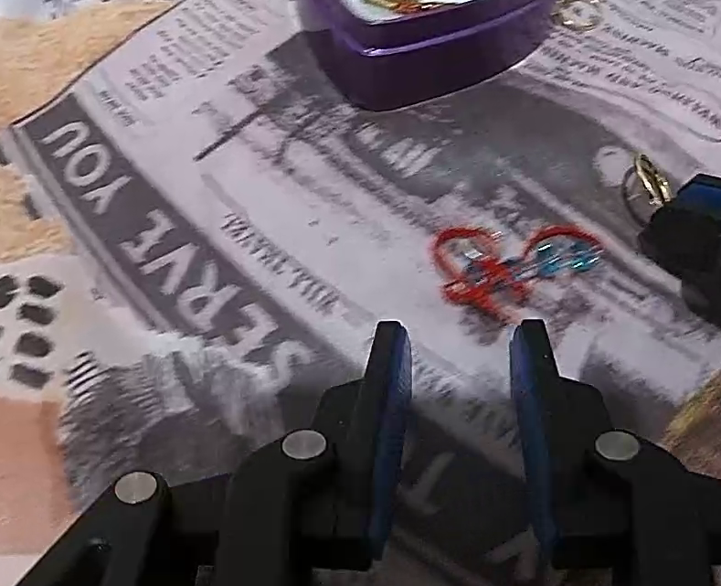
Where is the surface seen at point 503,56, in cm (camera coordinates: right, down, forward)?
(4.6, -7.7, 16.7)

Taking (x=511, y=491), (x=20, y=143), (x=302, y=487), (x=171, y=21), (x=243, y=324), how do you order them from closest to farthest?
(x=302, y=487)
(x=511, y=491)
(x=243, y=324)
(x=20, y=143)
(x=171, y=21)

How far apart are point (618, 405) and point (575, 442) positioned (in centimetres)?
4.6

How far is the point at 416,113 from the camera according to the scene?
0.163 m

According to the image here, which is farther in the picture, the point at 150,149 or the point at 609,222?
the point at 150,149

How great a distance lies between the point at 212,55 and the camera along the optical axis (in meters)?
0.181

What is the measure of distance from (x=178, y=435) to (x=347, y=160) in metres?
0.088

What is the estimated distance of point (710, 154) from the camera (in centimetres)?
14.6

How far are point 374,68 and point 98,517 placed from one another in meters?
0.133

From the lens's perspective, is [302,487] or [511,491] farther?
[511,491]

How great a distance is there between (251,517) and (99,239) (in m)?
0.110

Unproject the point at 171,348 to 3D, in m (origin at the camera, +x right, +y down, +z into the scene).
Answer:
(-0.047, 0.015, 0.135)

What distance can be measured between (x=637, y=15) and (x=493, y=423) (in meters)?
0.171

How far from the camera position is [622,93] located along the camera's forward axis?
0.158 metres

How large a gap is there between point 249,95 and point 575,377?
0.128 m

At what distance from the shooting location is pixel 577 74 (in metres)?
0.170

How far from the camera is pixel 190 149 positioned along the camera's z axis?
0.163m

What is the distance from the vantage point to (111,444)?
109 mm

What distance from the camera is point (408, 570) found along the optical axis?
0.106 m

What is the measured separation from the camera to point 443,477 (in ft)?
0.383

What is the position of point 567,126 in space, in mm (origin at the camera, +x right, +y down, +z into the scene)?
(62, -50, 155)

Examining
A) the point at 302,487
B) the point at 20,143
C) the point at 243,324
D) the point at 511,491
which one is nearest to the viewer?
the point at 302,487

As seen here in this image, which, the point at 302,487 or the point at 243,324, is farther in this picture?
the point at 243,324
